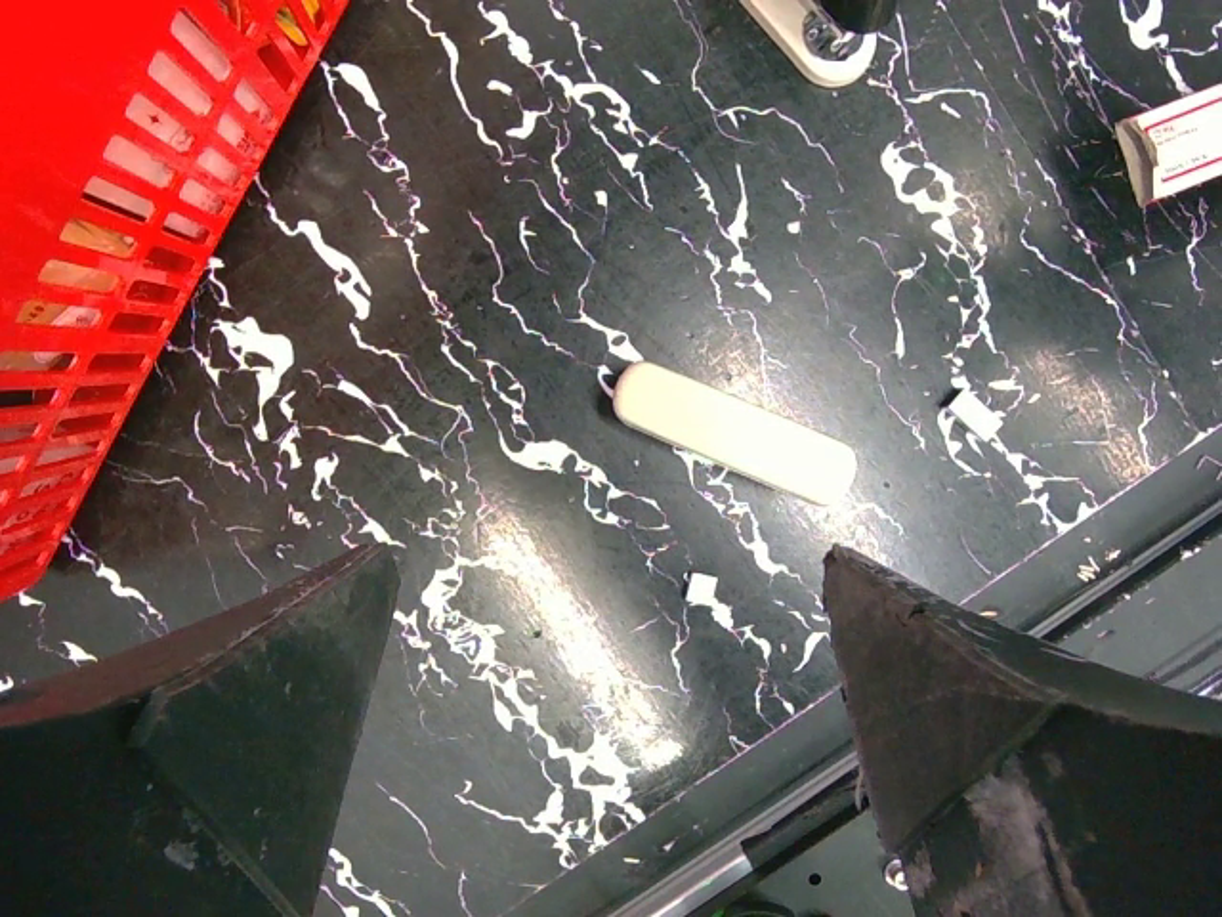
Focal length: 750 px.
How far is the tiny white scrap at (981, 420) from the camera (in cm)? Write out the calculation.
True size ≈ 2.6 cm
Edges: (955, 399), (997, 433)
Size in the image = sqrt((997 - 955)^2 + (433 - 399)^2) = 54 px
Distance = focal length * true size / size in the image = 750 * 2.6 / 54 = 36.1 cm
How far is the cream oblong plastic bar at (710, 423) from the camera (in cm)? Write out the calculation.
True size ≈ 10.4 cm
Edges: (616, 384), (850, 482)
Size in the image = sqrt((850 - 616)^2 + (482 - 384)^2) = 254 px
Distance = focal length * true size / size in the image = 750 * 10.4 / 254 = 30.7 cm
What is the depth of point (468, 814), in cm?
36.3
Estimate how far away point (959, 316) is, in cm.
35.1
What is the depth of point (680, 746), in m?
0.363
